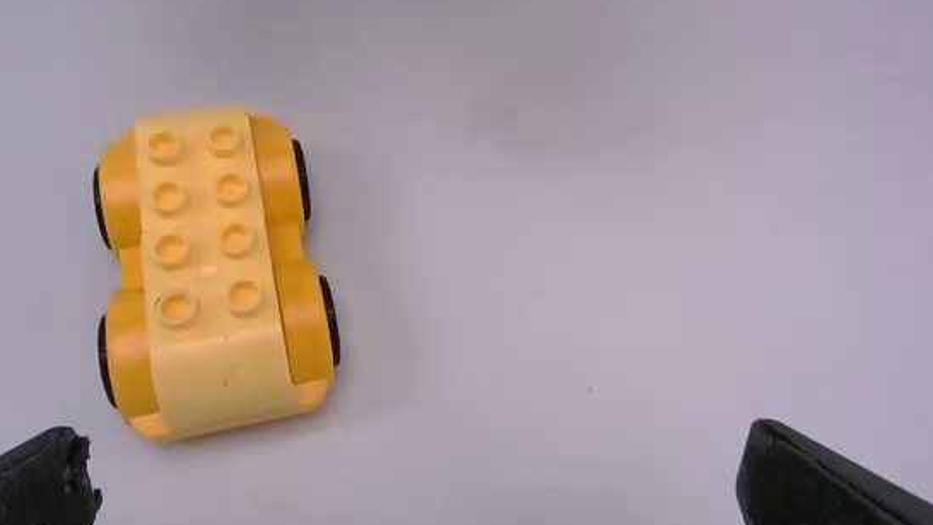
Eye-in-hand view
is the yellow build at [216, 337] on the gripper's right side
no
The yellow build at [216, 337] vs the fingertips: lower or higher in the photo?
higher
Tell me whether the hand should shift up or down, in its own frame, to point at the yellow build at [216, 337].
down
